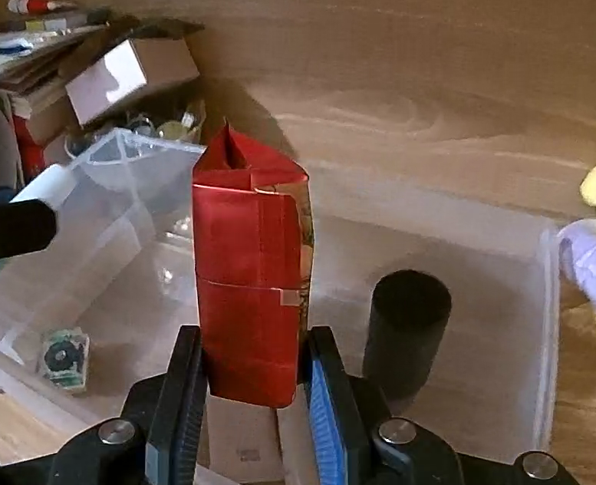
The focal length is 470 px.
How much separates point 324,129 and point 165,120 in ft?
0.386

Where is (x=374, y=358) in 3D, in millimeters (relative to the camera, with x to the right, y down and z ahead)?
(27, 40, 158)

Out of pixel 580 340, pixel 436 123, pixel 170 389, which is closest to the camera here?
pixel 170 389

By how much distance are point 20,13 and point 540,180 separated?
0.466m

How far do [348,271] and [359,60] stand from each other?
0.144 meters

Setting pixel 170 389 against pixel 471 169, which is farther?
pixel 471 169

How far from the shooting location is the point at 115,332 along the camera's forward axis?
25.6 cm

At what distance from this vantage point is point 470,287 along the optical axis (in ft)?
0.799

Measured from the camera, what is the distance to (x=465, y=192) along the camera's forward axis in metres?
0.335

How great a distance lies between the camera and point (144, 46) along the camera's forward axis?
290mm

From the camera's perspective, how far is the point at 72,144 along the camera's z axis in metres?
0.321

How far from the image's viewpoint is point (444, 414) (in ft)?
0.699

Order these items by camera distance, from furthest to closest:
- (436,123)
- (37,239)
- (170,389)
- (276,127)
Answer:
(276,127), (436,123), (37,239), (170,389)

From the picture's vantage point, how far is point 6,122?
299 millimetres

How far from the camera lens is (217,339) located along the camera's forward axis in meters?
0.104

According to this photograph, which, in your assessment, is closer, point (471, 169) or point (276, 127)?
point (471, 169)

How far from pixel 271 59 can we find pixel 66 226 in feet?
0.607

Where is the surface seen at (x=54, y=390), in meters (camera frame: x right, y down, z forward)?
(-0.083, 0.052, 0.143)

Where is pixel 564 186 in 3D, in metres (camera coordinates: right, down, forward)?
(0.192, -0.038, 0.300)

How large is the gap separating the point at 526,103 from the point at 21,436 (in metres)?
0.360

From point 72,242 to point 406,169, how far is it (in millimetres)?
236

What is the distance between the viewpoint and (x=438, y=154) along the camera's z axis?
12.82 inches

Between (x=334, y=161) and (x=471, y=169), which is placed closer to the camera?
(x=471, y=169)
